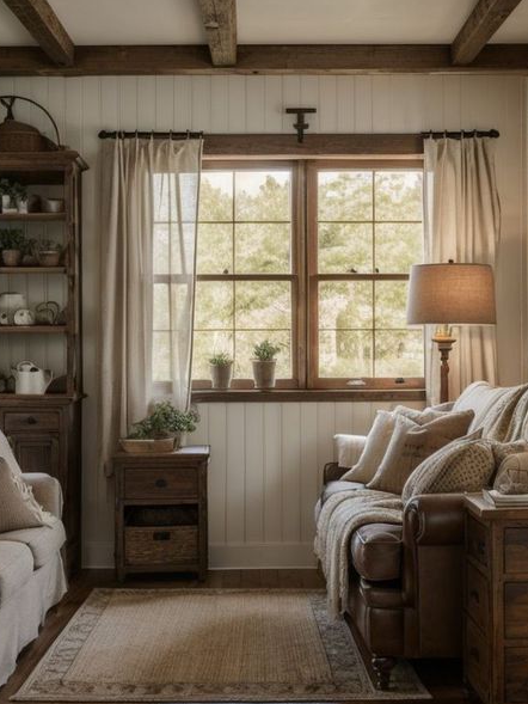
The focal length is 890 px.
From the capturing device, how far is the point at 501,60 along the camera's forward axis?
16.3ft

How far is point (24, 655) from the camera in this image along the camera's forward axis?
3782mm

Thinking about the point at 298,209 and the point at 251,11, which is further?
the point at 298,209

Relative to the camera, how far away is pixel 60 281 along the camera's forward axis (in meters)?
5.26

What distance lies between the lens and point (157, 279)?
5219 millimetres

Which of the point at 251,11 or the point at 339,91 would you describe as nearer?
the point at 251,11

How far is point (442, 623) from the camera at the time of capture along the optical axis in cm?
339

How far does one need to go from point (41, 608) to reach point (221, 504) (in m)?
1.53

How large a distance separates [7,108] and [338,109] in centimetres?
195

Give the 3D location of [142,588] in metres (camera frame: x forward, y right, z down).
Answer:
(4.79, -0.65, 1.27)

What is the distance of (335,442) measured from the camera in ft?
16.8

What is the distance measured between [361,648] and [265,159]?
9.51ft

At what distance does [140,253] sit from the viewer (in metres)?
5.17

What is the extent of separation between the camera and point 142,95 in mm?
5282

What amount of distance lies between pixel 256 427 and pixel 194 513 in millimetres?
669

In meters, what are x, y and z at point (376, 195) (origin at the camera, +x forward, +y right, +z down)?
(5.45, 0.69, -0.96)

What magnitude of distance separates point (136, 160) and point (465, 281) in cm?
202

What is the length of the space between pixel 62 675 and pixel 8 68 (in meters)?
3.27

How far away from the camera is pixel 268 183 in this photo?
5.44 m

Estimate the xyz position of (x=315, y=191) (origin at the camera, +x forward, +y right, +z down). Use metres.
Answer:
(5.42, 0.32, -0.98)
